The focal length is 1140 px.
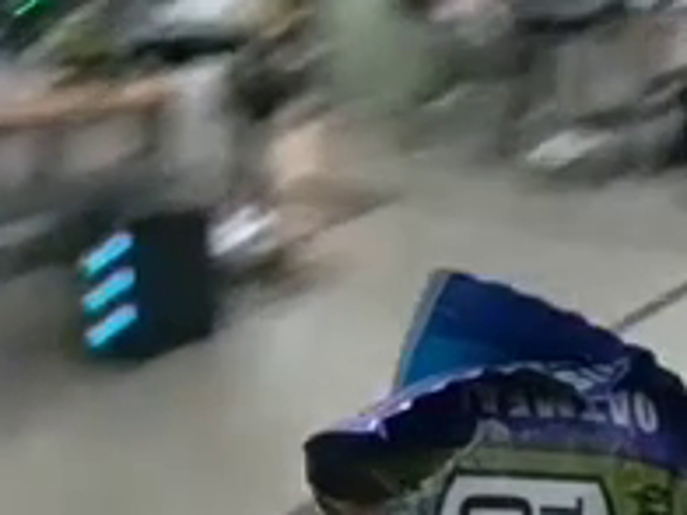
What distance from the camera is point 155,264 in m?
3.894

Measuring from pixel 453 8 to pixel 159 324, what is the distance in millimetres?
3196

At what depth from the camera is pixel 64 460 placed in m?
3.259

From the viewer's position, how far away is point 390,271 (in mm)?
5049

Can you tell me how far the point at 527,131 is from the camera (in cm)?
639.2

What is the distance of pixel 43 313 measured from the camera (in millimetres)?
4443

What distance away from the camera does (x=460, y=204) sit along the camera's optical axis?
6060mm

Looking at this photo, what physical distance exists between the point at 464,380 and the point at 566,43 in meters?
6.313

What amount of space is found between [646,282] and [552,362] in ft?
16.082

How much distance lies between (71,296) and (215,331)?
2.380ft

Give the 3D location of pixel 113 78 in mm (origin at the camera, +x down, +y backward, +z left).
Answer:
(-637, -4217, 821)

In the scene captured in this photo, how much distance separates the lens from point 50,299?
4.568 meters

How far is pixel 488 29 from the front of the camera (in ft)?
20.833

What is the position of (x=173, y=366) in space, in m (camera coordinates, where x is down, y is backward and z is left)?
(0.382, -3.966, 0.584)

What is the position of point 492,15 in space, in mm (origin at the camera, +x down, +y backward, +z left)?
(-1316, -6321, -826)

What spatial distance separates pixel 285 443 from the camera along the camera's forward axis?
340.2 centimetres
